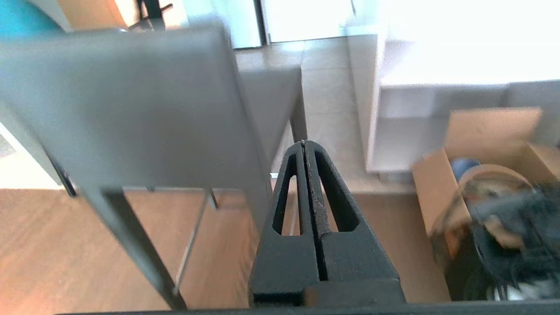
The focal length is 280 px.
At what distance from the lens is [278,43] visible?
2624mm

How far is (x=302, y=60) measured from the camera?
7.341ft

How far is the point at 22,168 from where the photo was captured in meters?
1.56

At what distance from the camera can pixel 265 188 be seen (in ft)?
1.48

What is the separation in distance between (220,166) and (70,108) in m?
0.23

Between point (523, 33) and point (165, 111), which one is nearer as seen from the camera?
point (165, 111)

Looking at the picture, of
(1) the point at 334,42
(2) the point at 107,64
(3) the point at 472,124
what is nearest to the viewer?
(2) the point at 107,64

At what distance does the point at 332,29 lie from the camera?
250.8 centimetres

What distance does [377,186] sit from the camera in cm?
114.3

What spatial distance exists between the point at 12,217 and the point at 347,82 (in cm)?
193.3

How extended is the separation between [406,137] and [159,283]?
1030mm

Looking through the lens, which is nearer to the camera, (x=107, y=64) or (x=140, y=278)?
(x=107, y=64)

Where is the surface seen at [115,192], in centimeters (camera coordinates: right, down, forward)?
(-34.4, 7.1, 57.2)

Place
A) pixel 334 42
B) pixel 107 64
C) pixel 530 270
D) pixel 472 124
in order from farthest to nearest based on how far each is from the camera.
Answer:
pixel 334 42
pixel 472 124
pixel 530 270
pixel 107 64

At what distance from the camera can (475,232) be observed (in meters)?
0.65

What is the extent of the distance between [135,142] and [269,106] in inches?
11.57

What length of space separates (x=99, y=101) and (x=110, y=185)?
186 mm

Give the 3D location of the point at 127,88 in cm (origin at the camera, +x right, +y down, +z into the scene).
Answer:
(-19.8, -8.9, 35.4)

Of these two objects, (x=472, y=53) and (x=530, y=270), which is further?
(x=472, y=53)

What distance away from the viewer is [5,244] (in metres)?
1.16

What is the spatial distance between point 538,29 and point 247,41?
6.972 ft

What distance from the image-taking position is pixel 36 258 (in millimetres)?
1082

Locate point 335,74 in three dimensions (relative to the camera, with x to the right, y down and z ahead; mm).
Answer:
(369, -585, 1960)
